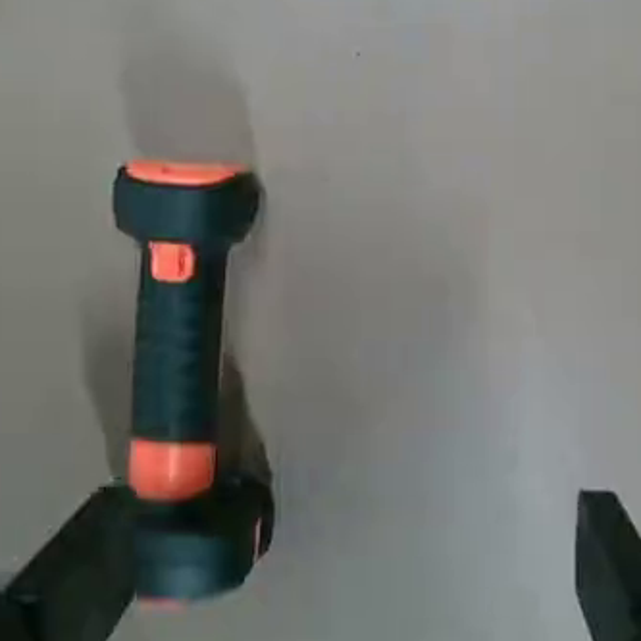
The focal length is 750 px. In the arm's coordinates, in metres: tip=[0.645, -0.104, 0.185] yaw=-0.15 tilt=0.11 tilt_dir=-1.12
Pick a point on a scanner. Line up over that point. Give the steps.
Scanner: at (178, 362)
Going straight down, the gripper lands at: (365, 284)
Gap right in the image ≈ -0.069 m
Gap up in the image ≈ -0.012 m
Image right, in the arm's axes = (cos(yaw), sin(yaw)) = (cos(-0.15), sin(-0.15)) = (0.989, -0.149)
Image up, in the arm's axes = (-sin(yaw), cos(yaw)) = (0.149, 0.989)
Move = gap right × image right + gap up × image up = -0.069 × (0.989, -0.149) + (-0.012) × (0.149, 0.989) = (-0.070, -0.002) m
Goal = tip + move = (0.645, -0.104) + (-0.070, -0.002) = (0.575, -0.106) m
Length of the move = √((-0.070)² + (-0.002)²) = 0.070 m
Lined up to begin with (within 0.02 m)? 0.070 ≥ 0.02, so no
